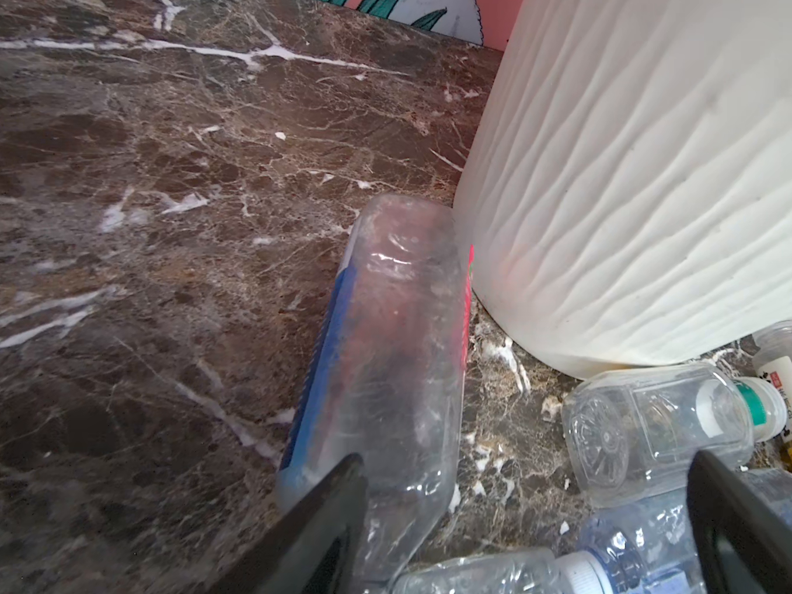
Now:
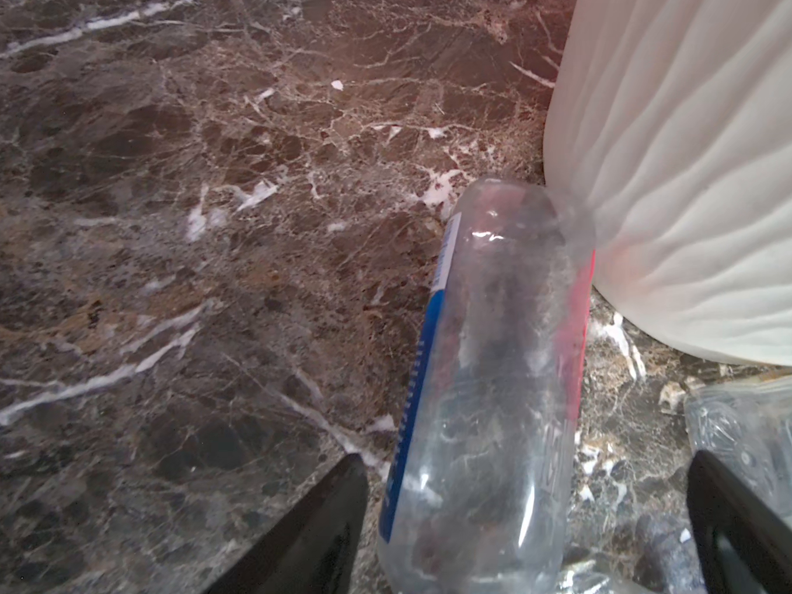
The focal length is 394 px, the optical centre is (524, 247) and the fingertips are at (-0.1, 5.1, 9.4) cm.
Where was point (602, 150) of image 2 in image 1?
[502, 187]
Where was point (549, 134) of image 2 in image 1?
[458, 198]
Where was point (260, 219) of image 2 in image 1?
[184, 224]
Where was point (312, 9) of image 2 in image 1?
[266, 79]
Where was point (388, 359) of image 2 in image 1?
[298, 357]
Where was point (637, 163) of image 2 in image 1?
[525, 188]
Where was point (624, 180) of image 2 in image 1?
[516, 204]
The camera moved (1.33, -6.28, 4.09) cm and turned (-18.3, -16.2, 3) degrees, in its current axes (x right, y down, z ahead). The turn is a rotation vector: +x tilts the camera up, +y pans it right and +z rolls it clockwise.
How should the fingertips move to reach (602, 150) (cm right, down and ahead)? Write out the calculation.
Same point in image 1: (502, 187)
Lens distortion: small
With the camera's turn undone = (502, 187) rotated by (18.3, 16.2, -3) degrees = (613, 41)
Shift in y = 41 - 150 = -109 px
Pixels from centre = 41 - 247 = -206 px
Depth = (focal length × move down - pixels from centre × move ahead) / shift = (394 × (-6.28) - (-206) × 4.09) / (-109) = (-2474.32 - (-842.54)) / (-109) = -1631.78 / (-109) = 15.0 cm
Right of the camera ≈ 3.0 cm
Down from the camera ≈ -3.5 cm
Offset = (right, down, depth) - fingertips = (3.0, -3.5, 15.0) - (-0.1, 5.1, 9.4) = (3.1, -8.6, 5.6) cm
Is that point where the fingertips would close? no
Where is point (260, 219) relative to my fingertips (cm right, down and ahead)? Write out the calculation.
Same point in image 1: (184, 224)
Lens distortion: small
With the camera's turn undone = (184, 224) rotated by (18.3, 16.2, -3) degrees = (327, 120)
Shift in y = 120 - 219 = -99 px
Pixels from centre = 120 - 247 = -127 px
Depth = (focal length × move down - pixels from centre × move ahead) / shift = (394 × (-6.28) - (-127) × 4.09) / (-99) = (-2474.32 - (-519.43)) / (-99) = -1954.89 / (-99) = 19.7 cm
Right of the camera = (x - centre x) × depth / focal length = (260 - 524) × 19.7 / 394 = -13.2 cm
Down from the camera = (y - centre y) × depth / focal length = (219 - 247) × 19.7 / 394 = -1.4 cm
Offset = (right, down, depth) - fingertips = (-13.2, -1.4, 19.7) - (-0.1, 5.1, 9.4) = (-13.1, -6.5, 10.3) cm
Is that point where the fingertips would close? no
